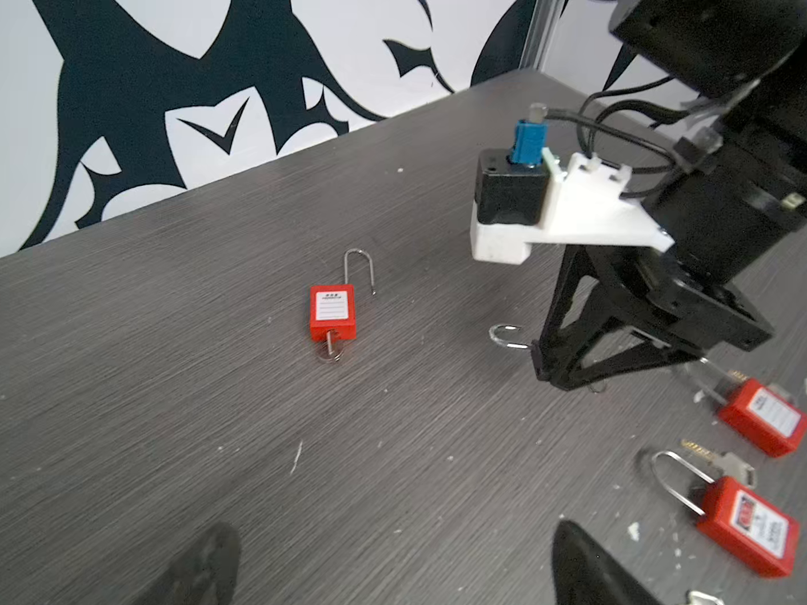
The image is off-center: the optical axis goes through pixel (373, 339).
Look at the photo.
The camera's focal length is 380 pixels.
Give the position of the red padlock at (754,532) in the camera frame (x right, y down, z forward), in m.
=> 0.238, 0.126, 0.250
Determine the 3D coordinates of the small key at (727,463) in the camera frame, defined as x right, y down, z forward, and express them in m.
=> 0.260, 0.098, 0.295
